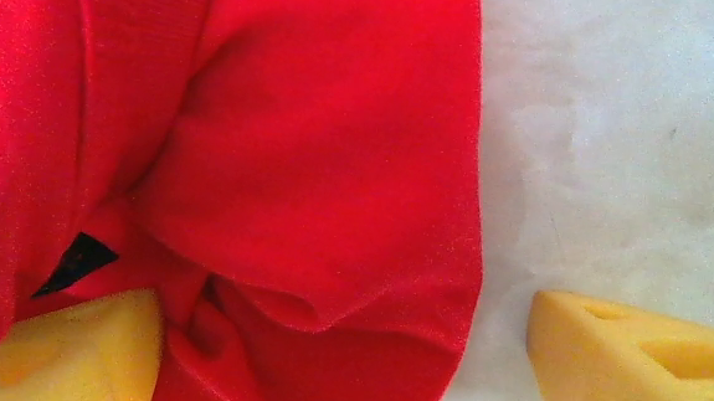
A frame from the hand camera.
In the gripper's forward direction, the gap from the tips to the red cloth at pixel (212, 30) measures 1.8 cm.
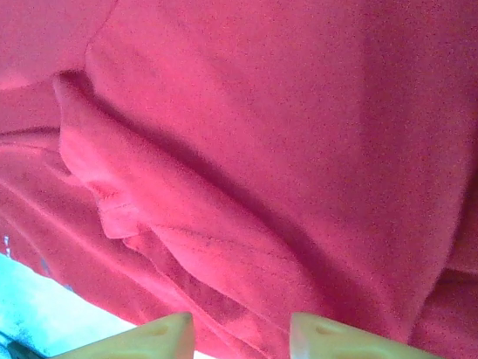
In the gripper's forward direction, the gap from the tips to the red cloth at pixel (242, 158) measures 6.1 cm.
